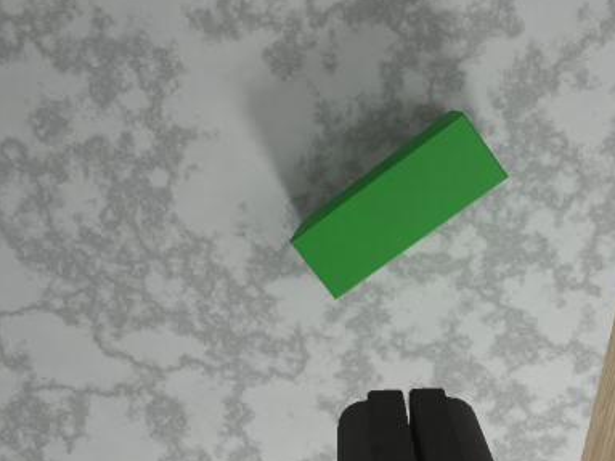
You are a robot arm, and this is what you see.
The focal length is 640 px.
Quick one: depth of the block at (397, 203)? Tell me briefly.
Somewhere near 15.6 in.
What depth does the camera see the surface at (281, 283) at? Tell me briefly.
Roughly 19.2 in from the viewpoint.
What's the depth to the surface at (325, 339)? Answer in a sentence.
The camera is 19.4 in from the surface at (325, 339).
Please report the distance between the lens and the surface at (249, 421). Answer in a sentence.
It's about 20.2 in away.
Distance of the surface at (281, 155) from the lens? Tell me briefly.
About 18.4 in from the camera.
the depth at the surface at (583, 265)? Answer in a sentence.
I'd estimate 18.1 in.
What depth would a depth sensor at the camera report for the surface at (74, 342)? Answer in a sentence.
I'd say 20.3 in.
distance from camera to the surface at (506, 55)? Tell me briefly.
Somewhere near 17.2 in.
